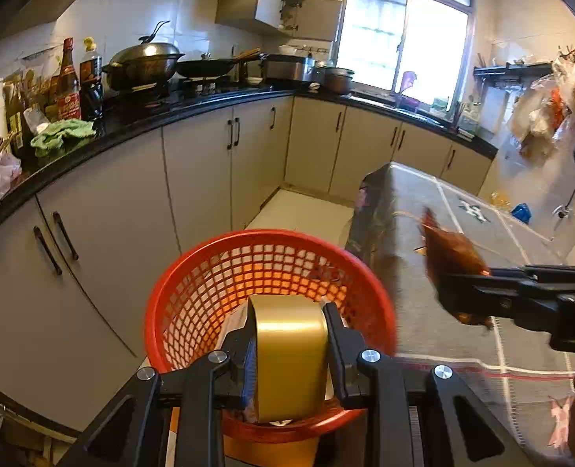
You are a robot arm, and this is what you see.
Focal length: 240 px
Check which of the point at (400, 157) and the red basket located at (201, 284) is farther from the camera.
Checking the point at (400, 157) against the red basket located at (201, 284), the farther from the camera turns out to be the point at (400, 157).

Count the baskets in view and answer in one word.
One

Is the spot located at (450, 261) in excess of 0.05 m from the lens? Answer yes or no.
Yes

How far back from the lens is the grey cabinets located at (110, 229)? A rough figure will do.
The grey cabinets located at (110, 229) sit 0.5 m from the camera.

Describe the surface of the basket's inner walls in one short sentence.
They are perforated with many small holes.

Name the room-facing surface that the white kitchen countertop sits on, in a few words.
The countertop is black, above cabinets.

